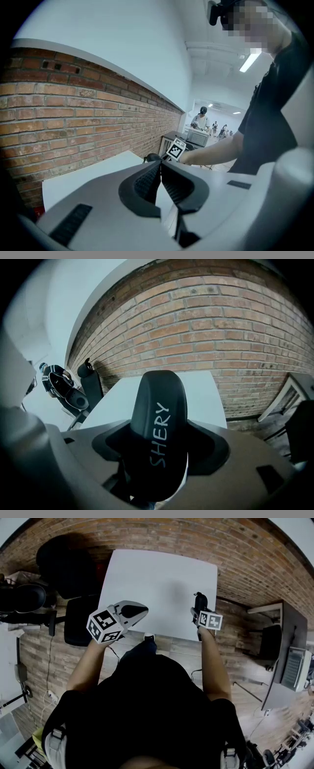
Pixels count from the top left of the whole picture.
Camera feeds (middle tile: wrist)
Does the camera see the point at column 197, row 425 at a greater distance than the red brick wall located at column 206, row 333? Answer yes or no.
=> No.
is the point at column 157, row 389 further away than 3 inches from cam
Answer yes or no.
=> Yes.
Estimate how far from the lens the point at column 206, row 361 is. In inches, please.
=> 15.5 inches.
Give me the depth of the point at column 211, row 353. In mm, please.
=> 357 millimeters.
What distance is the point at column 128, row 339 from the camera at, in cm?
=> 46.2 centimeters.
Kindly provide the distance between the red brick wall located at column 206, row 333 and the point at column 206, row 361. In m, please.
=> 0.163 meters.
